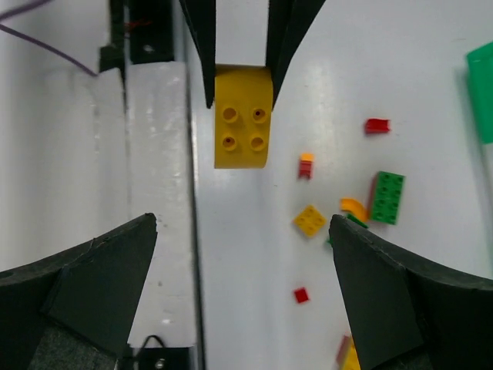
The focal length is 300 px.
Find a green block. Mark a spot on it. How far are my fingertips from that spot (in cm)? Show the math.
Where the fingertips would meet: at (241, 221), depth ≈ 14.9 cm
Green block: at (389, 184), depth ≈ 37.7 cm
Forward = object depth − fingertip depth = 37.7 − 14.9 = 22.8 cm
Right of the fingertips ≈ 17.6 cm
Down from the fingertips ≈ -1.7 cm
Distance = √(forward² + right² + down²) = √(22.8² + 17.6² + (-1.7)²) = 28.9 cm
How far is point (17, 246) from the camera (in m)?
0.46
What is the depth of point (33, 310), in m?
0.07
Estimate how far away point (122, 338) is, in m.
0.11
